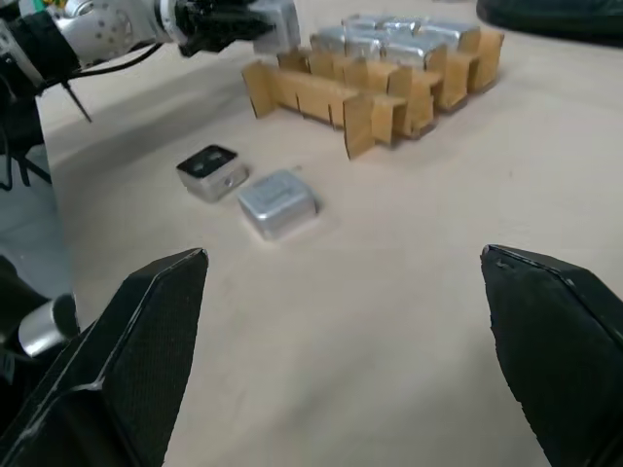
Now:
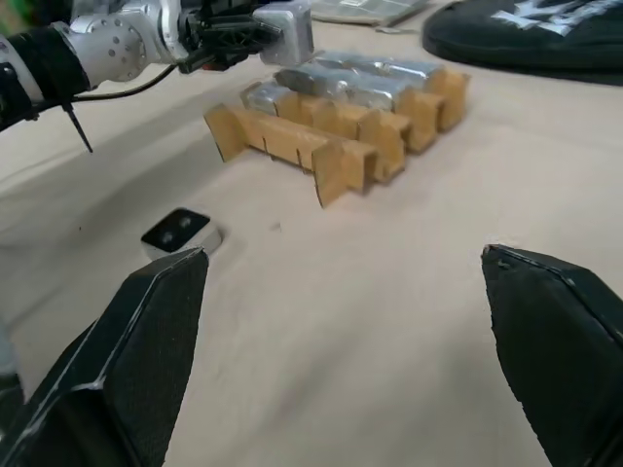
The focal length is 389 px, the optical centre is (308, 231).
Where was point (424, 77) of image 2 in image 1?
[458, 36]
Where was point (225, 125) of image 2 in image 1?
[260, 83]
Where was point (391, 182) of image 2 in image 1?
[420, 138]
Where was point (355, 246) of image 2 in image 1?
[376, 193]
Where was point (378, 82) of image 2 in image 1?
[411, 40]
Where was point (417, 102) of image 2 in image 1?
[449, 60]
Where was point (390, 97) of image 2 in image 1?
[422, 55]
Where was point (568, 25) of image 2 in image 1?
out of view
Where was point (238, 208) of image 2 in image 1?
[267, 159]
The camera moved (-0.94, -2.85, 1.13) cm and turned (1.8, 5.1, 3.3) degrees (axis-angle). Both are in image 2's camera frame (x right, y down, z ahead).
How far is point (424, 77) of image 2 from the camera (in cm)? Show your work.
Match in image 1: (458, 36)
Lens distortion: small
With the camera's turn undone = (458, 36) rotated by (-1.8, -5.1, -3.3) degrees = (407, 49)
Parallax in y = 49 - 77 = -28 px
Pixels from centre = 49 - 231 = -182 px
Depth = (focal length * move down - pixels from centre * move ahead) / parallax = (389 * (-2.85) - (-182) * 1.13) / (-28) = (-1108.65 - (-205.66)) / (-28) = -902.99 / (-28) = 32.2 cm
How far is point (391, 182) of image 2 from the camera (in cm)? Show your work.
Match in image 1: (420, 138)
Lens distortion: small
With the camera's turn undone = (420, 138) rotated by (-1.8, -5.1, -3.3) degrees = (378, 147)
Parallax in y = 147 - 182 = -35 px
Pixels from centre = 147 - 231 = -84 px
Depth = (focal length * move down - pixels from centre * move ahead) / parallax = (389 * (-2.85) - (-84) * 1.13) / (-35) = (-1108.65 - (-94.92)) / (-35) = -1013.73 / (-35) = 29.0 cm
